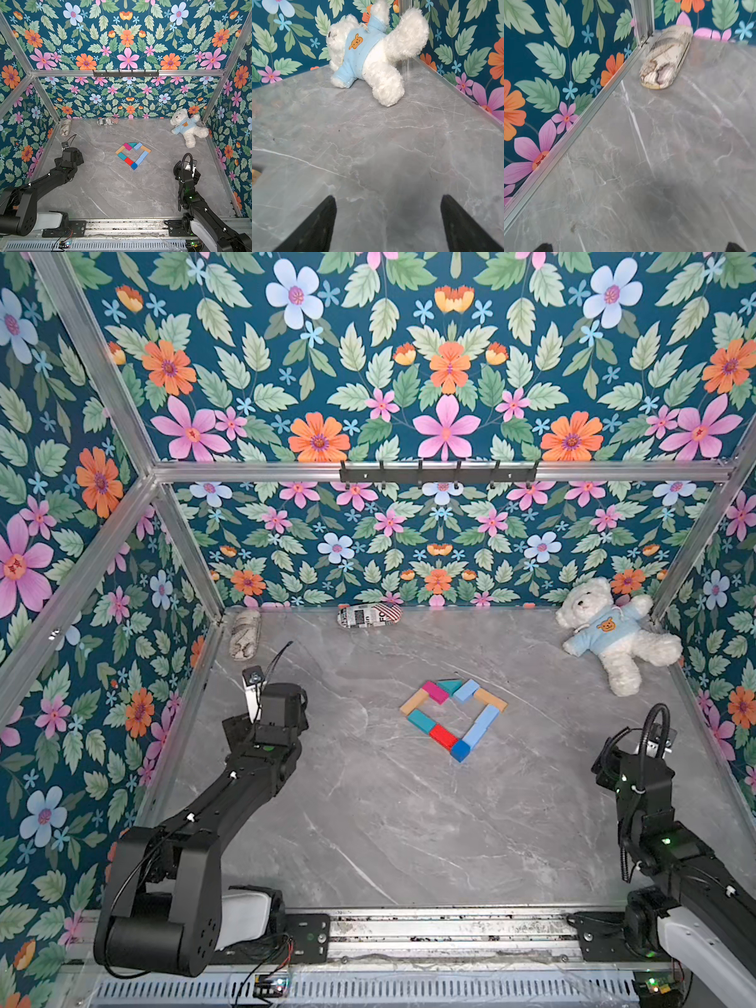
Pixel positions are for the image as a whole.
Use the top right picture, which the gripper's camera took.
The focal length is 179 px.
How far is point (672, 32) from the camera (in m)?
0.373
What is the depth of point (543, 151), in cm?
30.6
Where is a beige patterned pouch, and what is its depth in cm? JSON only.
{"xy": [664, 60], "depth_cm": 32.7}
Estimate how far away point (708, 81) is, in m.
0.316
